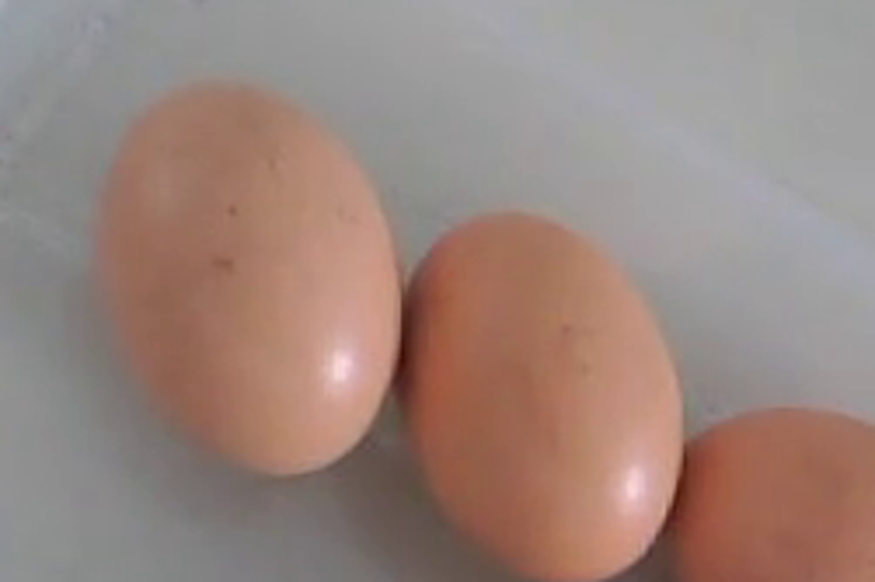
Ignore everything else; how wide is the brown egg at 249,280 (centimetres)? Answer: Something like 4 cm.
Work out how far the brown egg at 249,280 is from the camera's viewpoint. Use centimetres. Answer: It's roughly 24 cm from the lens.
